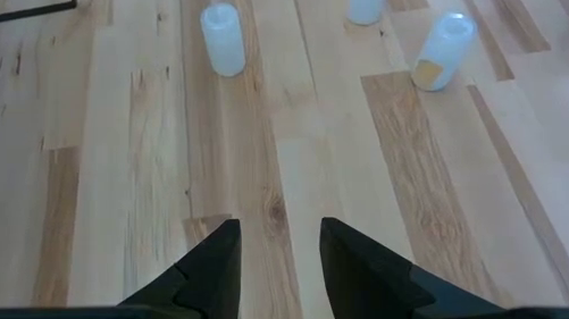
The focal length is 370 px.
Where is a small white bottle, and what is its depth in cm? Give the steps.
Position in the image: (453, 33)
Endpoints: (422, 89), (463, 15)
Size in pixels = √((463 - 422)² + (89 - 15)²) = 85 px
Real size ≈ 6.6 cm
Depth = focal length × real size / size in pixels = 370 × 6.6 / 85 = 28.7 cm
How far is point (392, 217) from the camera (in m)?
0.285
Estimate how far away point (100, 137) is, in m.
0.339
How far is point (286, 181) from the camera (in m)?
0.305
